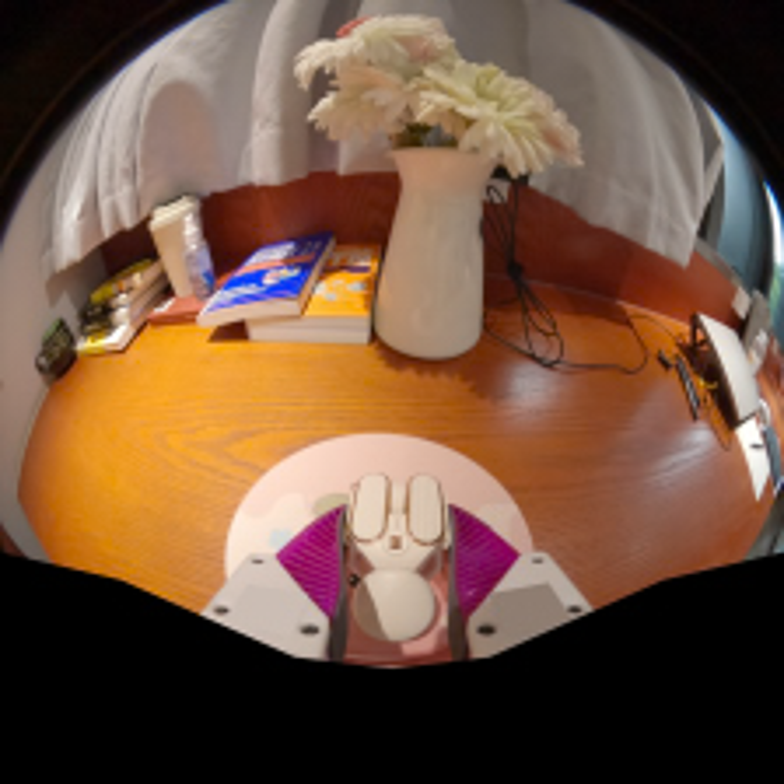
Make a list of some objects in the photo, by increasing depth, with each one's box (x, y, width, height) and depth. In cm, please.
- round pink mat: [224, 434, 308, 140]; 23.3 cm
- white vase: [374, 147, 120, 213]; 29.4 cm
- clear plastic bottle: [182, 214, 32, 87]; 32.7 cm
- orange book: [245, 245, 137, 98]; 33.5 cm
- blue book: [196, 231, 140, 95]; 34.3 cm

